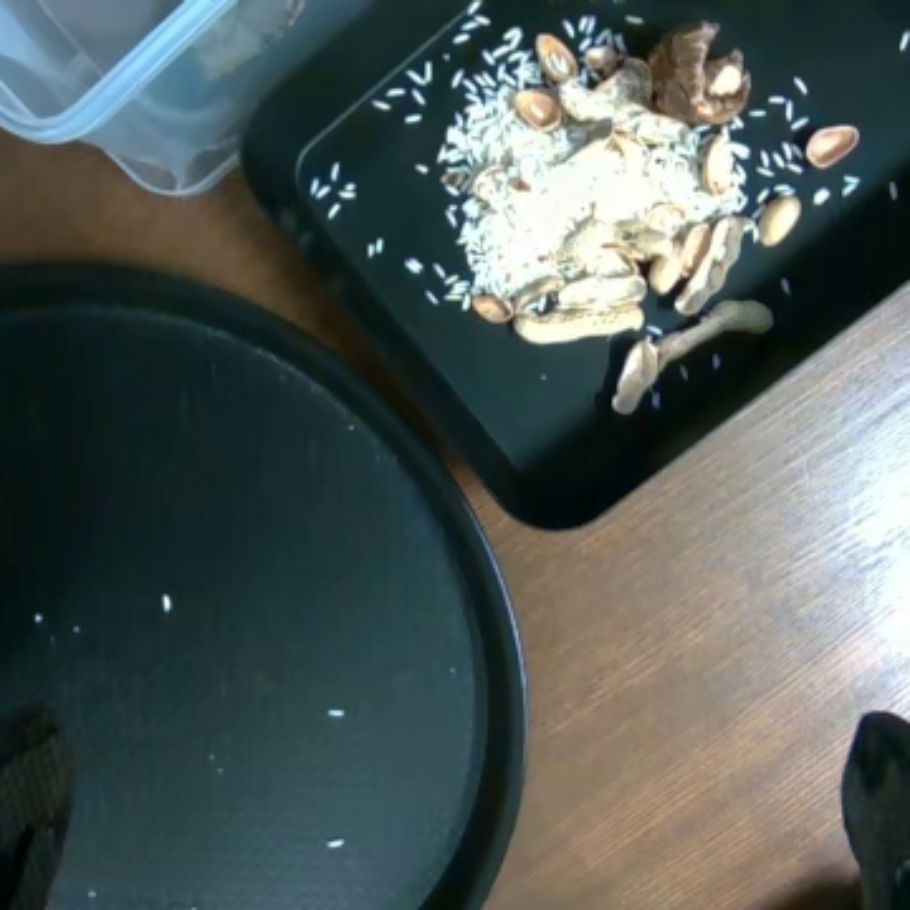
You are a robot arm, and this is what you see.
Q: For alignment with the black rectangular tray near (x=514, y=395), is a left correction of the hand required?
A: No.
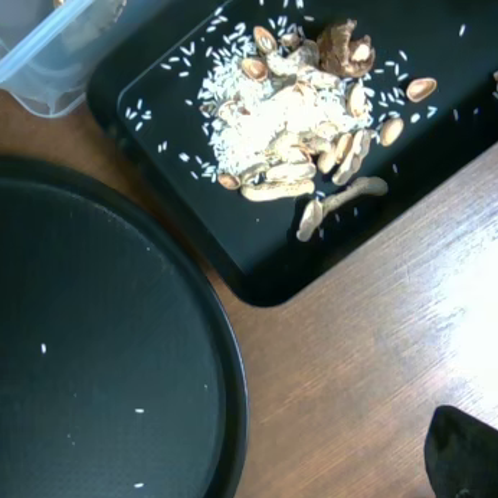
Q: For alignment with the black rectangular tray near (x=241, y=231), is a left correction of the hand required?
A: No.
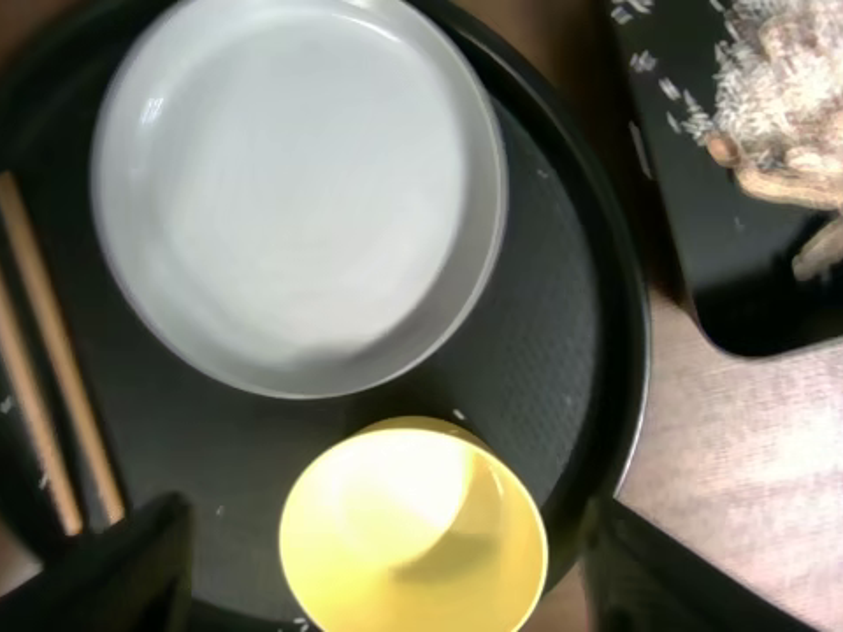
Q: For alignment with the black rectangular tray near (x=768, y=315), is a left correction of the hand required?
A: No.
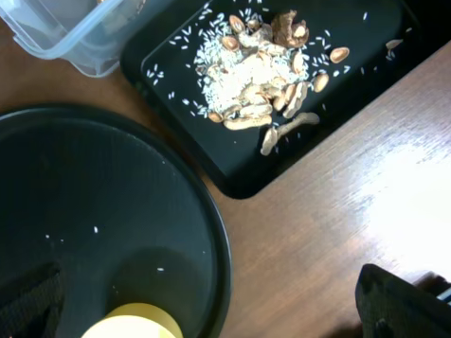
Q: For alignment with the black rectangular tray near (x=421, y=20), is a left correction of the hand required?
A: No.
